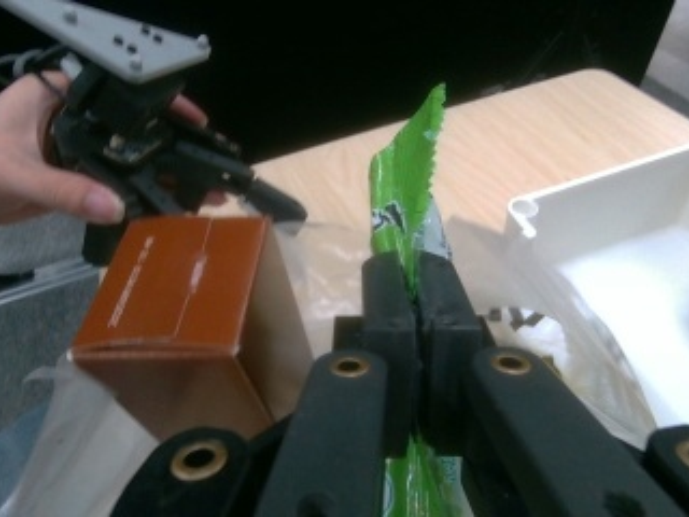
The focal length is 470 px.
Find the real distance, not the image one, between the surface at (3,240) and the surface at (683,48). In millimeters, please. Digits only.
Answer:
2607
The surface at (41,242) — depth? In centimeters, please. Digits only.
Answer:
154.9
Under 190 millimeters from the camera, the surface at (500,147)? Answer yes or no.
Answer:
No
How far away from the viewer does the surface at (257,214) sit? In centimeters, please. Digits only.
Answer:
30.1
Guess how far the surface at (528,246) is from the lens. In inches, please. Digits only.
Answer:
11.2
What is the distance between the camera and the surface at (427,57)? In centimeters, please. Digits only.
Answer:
129.0
